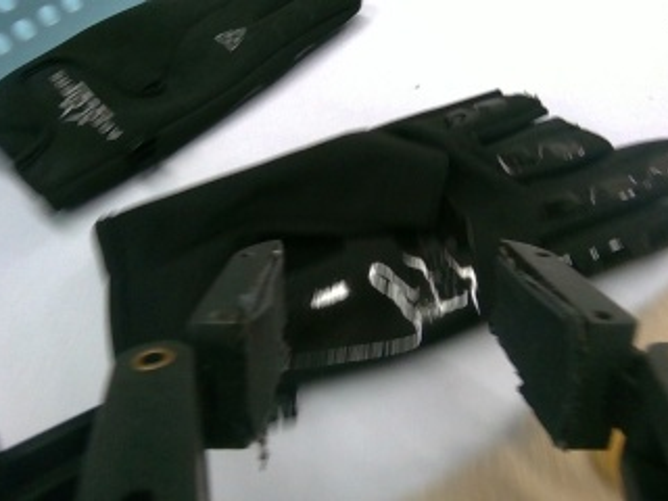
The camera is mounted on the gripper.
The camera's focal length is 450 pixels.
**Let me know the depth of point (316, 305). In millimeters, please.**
144

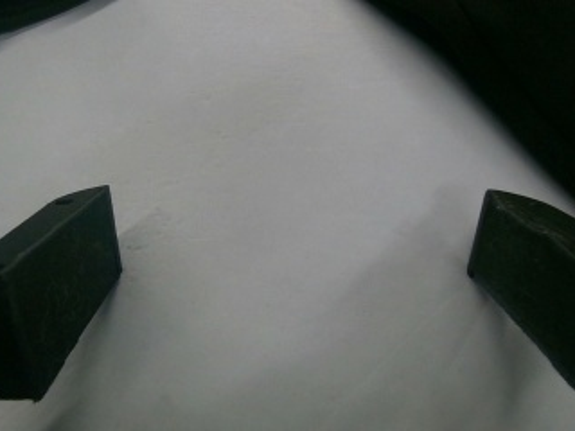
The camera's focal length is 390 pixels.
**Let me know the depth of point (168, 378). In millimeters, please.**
87

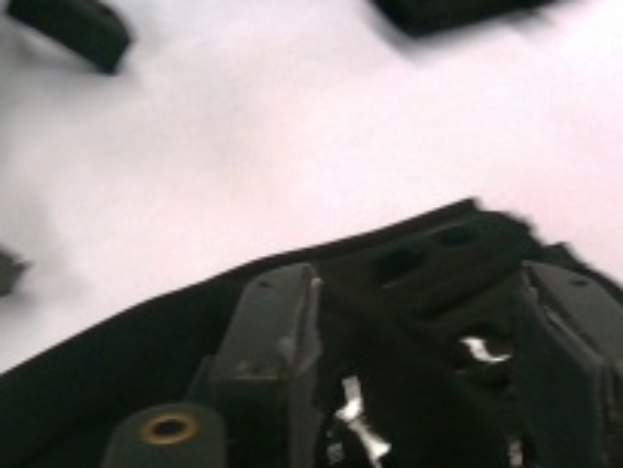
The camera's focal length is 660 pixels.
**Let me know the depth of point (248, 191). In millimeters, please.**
208

